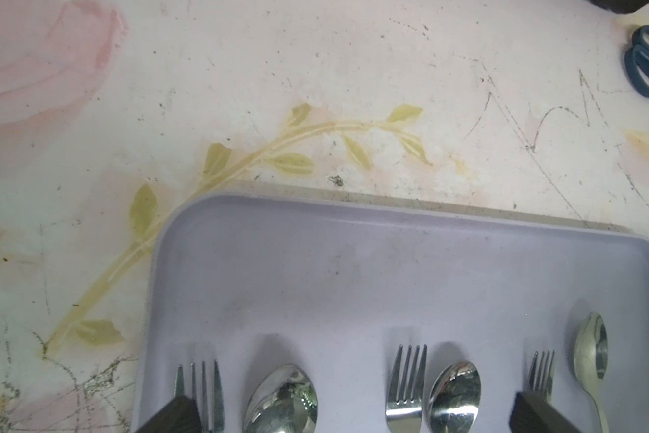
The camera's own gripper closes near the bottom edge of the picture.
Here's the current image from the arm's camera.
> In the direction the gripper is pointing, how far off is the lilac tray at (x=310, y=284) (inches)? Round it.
4in
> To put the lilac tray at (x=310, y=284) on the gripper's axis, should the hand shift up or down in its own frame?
down
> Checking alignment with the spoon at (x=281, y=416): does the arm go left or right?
left
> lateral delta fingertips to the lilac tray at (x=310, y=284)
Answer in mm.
27mm left
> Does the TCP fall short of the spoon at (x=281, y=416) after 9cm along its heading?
no
